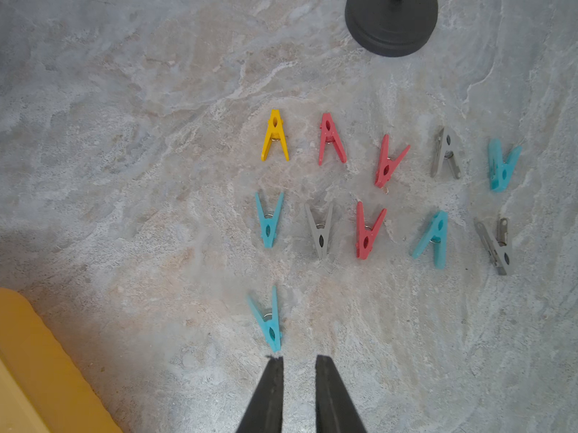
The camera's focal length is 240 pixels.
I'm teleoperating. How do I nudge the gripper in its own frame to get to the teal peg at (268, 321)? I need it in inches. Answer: It's 1.2 inches to the left, 3.5 inches down and 4.3 inches forward.
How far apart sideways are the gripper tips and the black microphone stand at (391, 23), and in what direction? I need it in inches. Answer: Maybe 4.2 inches to the right.
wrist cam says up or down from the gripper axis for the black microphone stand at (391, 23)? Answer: Needs to go up.
